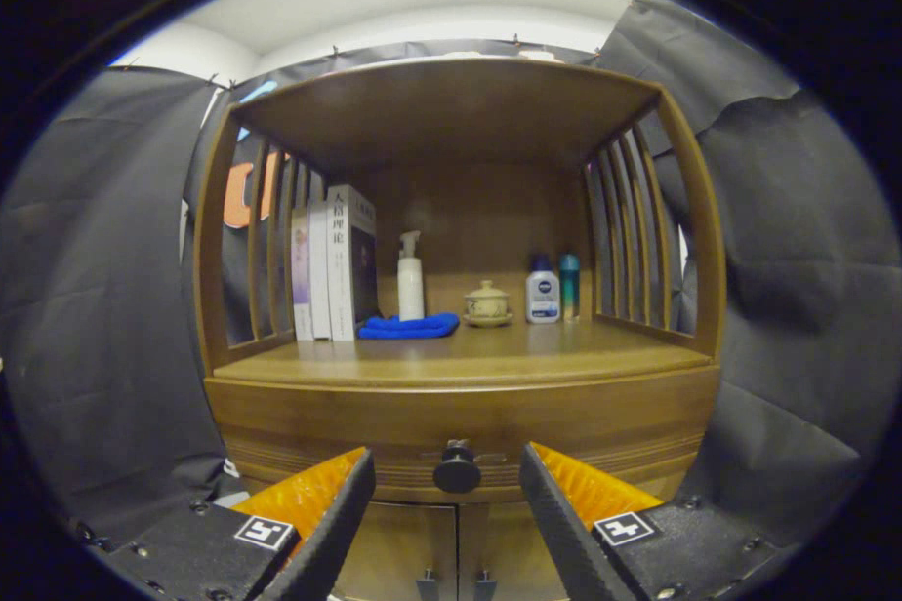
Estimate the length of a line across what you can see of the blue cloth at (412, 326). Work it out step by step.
Actual size: about 16.6 cm
Opposite edges: (358, 330), (458, 324)
Apparent size = sqrt((458 - 358)^2 + (330 - 324)^2) = 100 px
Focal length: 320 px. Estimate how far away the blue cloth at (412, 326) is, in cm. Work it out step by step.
Distance = focal length * actual size / apparent size = 320 * 16.6 / 100 = 53.1 cm
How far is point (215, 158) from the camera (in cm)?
23.1
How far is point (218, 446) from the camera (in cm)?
88.1
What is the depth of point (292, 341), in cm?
48.8
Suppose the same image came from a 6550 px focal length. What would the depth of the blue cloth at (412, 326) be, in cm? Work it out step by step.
Distance = focal length * actual size / apparent size = 6550 * 16.6 / 100 = 1087.3 cm
